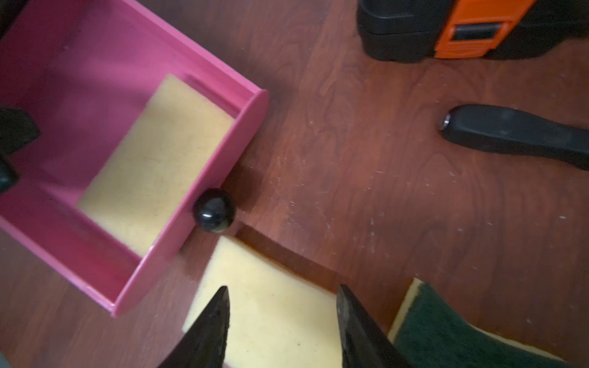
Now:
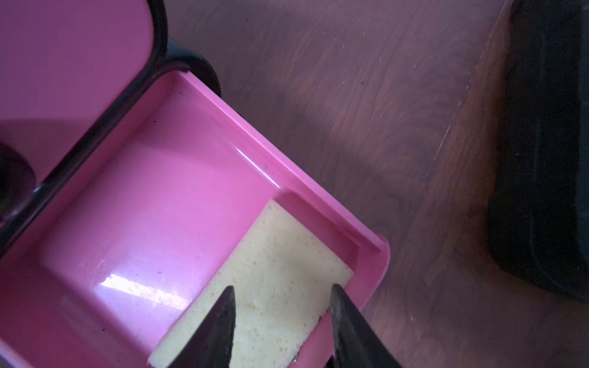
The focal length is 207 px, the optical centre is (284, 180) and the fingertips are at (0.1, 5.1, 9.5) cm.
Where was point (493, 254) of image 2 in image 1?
[368, 54]
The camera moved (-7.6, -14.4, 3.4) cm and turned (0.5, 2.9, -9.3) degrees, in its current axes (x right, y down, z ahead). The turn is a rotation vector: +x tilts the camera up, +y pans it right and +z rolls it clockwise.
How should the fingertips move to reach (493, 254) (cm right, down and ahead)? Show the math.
In image 1: (368, 54)
Lens distortion: small
With the camera's turn undone = (368, 54) rotated by (-0.5, -2.9, 9.3) degrees = (374, 73)
Disparity in y = 73 - 254 = -181 px
Pixels from centre = 73 - 180 = -107 px
Depth = (focal length · move down - pixels from centre · move ahead) / disparity = (207 · (-14.4) - (-107) · 3.4) / (-181) = (-2980.8 - (-363.8)) / (-181) = -2617 / (-181) = 14.5 cm
Right of the camera ≈ 14.7 cm
Down from the camera ≈ 4.9 cm
From the fingertips = (right, down, depth) - fingertips = (14.7, 4.9, 14.5) - (0.1, 5.1, 9.5) = (14.6, -0.2, 5.0) cm
Would the fingertips close on that exact spot? no
